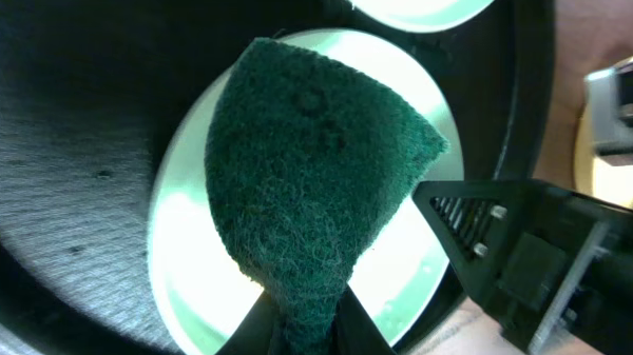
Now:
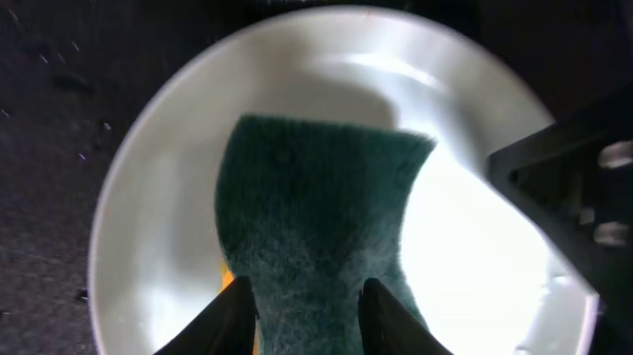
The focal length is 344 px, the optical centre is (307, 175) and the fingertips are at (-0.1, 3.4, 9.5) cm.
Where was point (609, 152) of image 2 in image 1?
[498, 209]
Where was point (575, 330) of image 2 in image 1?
[423, 296]
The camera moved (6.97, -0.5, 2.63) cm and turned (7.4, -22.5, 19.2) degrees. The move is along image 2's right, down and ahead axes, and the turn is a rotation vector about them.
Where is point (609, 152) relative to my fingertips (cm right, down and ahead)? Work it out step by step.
Same point in image 1: (498, 209)
Lens distortion: small
Corrected for the turn = (498, 209) rotated by (-7.4, 22.5, -19.2) degrees = (752, 156)
Disparity in x = 752 - 609 = 143 px
Pixels from centre = 752 - 307 = 445 px
Depth = (focal length * move right - pixels from centre * move ahead) / disparity = (344 * 6.97 - 445 * 2.63) / 143 = (2397.68 - 1170.35) / 143 = 1227.33 / 143 = 8.6 cm
Right of the camera ~ 7.7 cm
Down from the camera ~ -0.6 cm
Offset = (right, down, depth) - fingertips = (7.7, -0.6, 8.6) - (-0.1, 3.4, 9.5) = (7.8, -4.0, -0.9) cm
If I closed now, would that point be between the fingertips? no
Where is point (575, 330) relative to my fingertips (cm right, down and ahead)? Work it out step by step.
Same point in image 1: (423, 296)
Lens distortion: small
Corrected for the turn = (423, 296) rotated by (-7.4, 22.5, -19.2) degrees = (680, 303)
Disparity in x = 680 - 575 = 105 px
Pixels from centre = 680 - 307 = 373 px
Depth = (focal length * move right - pixels from centre * move ahead) / disparity = (344 * 6.97 - 373 * 2.63) / 105 = (2397.68 - 980.99) / 105 = 1416.69 / 105 = 13.5 cm
Right of the camera ~ 10.7 cm
Down from the camera ~ 6.2 cm
Offset = (right, down, depth) - fingertips = (10.7, 6.2, 13.5) - (-0.1, 3.4, 9.5) = (10.8, 2.8, 4.0) cm
If I closed now, would that point be between the fingertips? no
